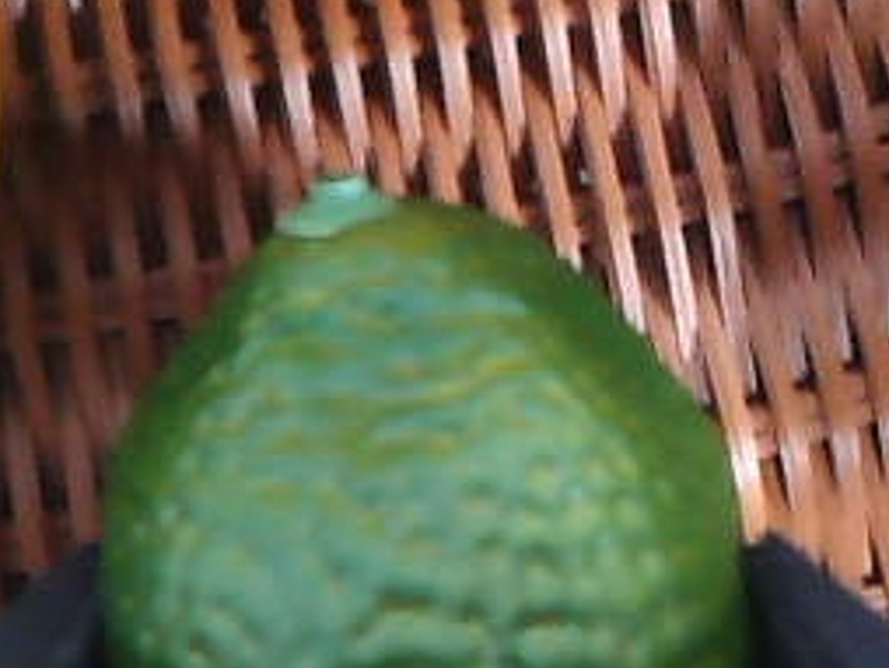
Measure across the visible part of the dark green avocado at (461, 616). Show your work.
Real span ~ 4.2 cm
Edges: (105, 640), (748, 598)
Apparent span = sqrt((748 - 105)**2 + (640 - 598)**2) = 644 px
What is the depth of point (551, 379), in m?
0.103
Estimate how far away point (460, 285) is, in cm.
10.8
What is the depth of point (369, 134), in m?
0.160
